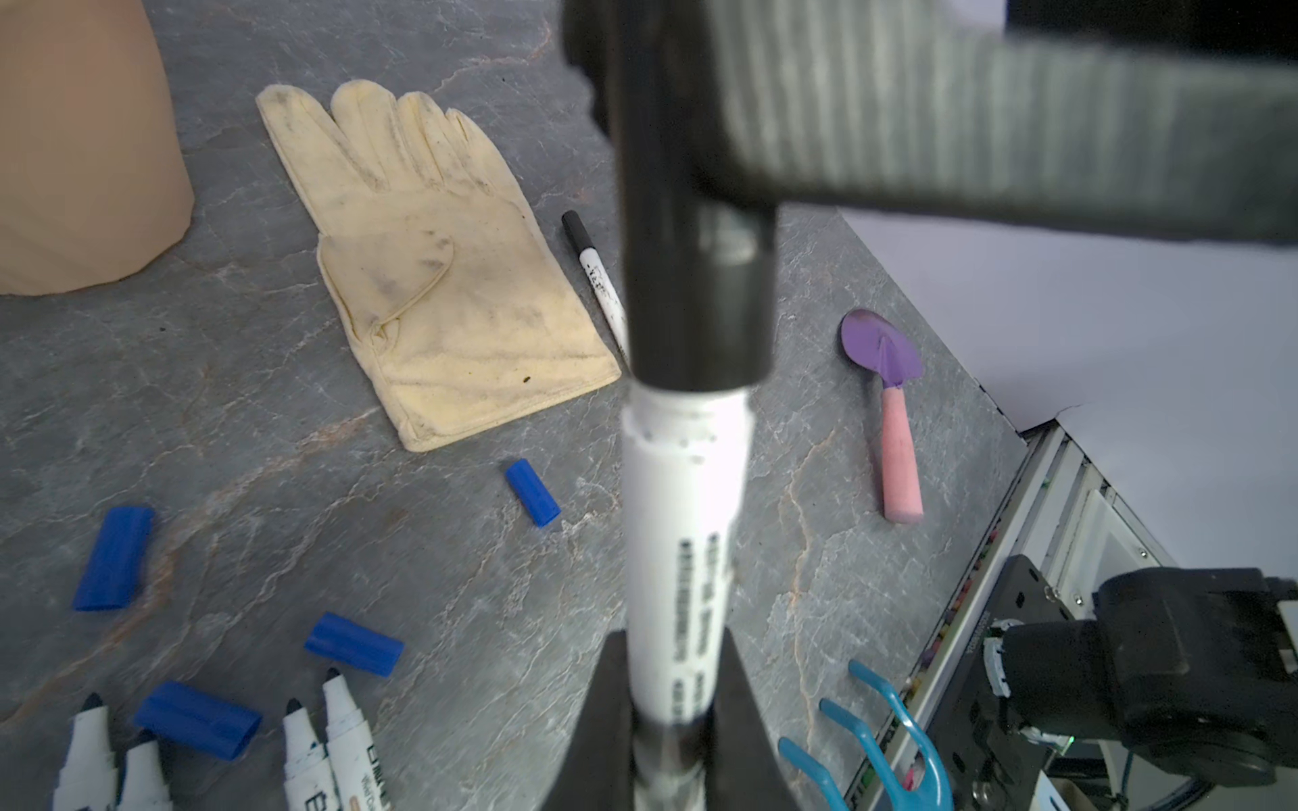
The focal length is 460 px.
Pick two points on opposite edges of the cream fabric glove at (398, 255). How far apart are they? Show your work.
Actual span ~ 14.0 cm
Endpoints: (330, 293), (520, 190)
Apparent span = sqrt((520 - 330)**2 + (293 - 190)**2) = 216 px
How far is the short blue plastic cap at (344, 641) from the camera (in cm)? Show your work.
Actual span ~ 3.5 cm
Endpoints: (313, 628), (396, 663)
Apparent span = sqrt((396 - 313)**2 + (663 - 628)**2) = 90 px
Distance = focal length * actual span / apparent span = 460 * 3.5 / 90 = 17.9 cm
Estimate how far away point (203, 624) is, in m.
0.178
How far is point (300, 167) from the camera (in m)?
0.267
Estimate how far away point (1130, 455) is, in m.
0.489
